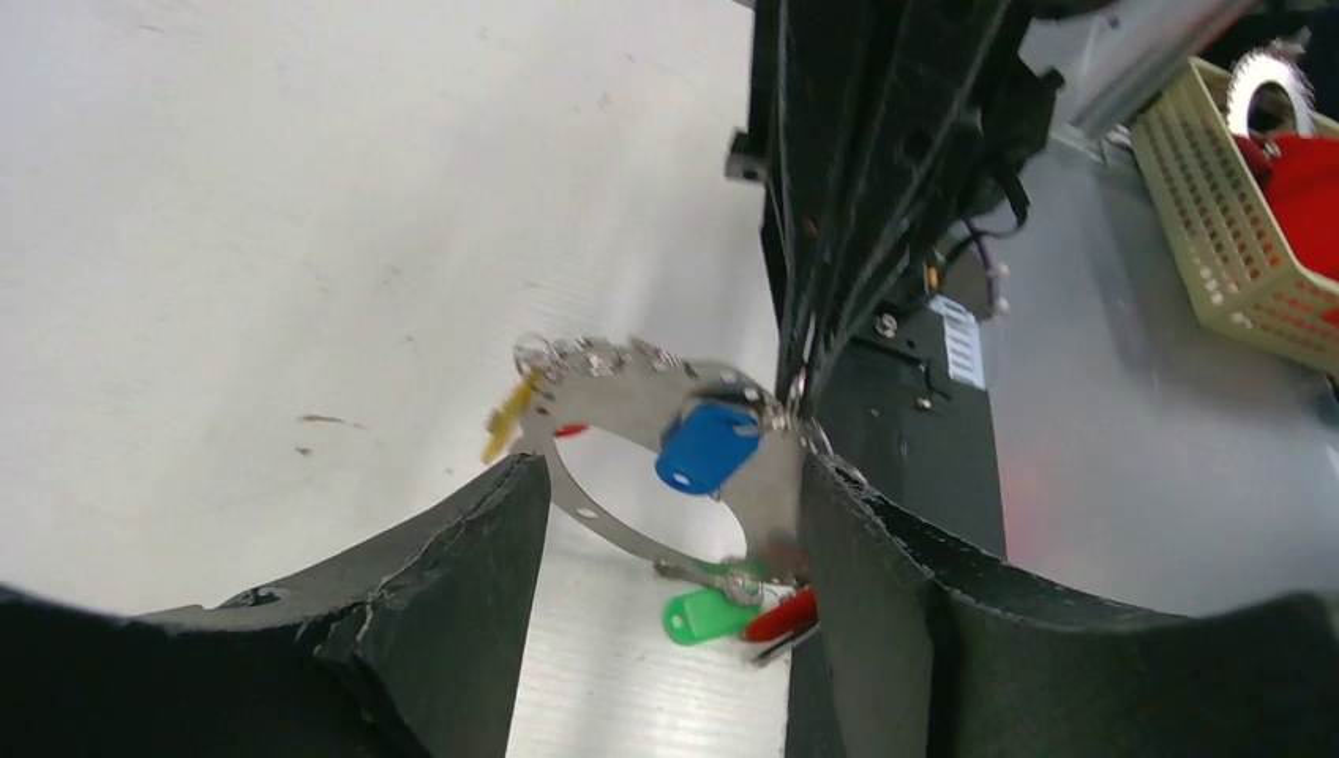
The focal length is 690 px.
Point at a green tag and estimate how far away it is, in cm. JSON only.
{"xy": [705, 616], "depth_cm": 31.3}
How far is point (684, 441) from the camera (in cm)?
21.6
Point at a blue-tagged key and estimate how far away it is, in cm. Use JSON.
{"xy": [709, 446], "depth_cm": 21.6}
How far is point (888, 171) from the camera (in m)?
0.185
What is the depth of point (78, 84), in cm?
34.9
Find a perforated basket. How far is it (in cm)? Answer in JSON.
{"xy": [1262, 300], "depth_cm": 53.1}
